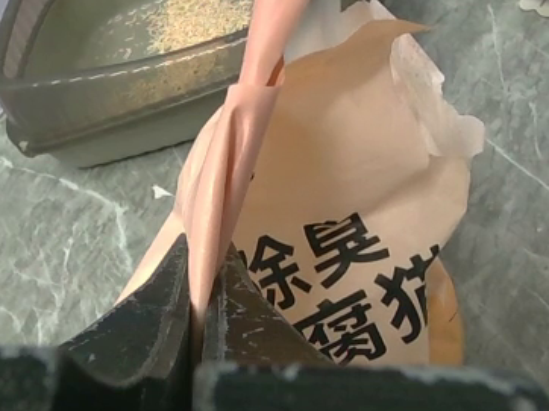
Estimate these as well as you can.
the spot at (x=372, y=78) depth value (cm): 16.7
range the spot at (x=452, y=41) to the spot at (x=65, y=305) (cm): 36.3
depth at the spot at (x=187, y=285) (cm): 10.8
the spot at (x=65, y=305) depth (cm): 46.3
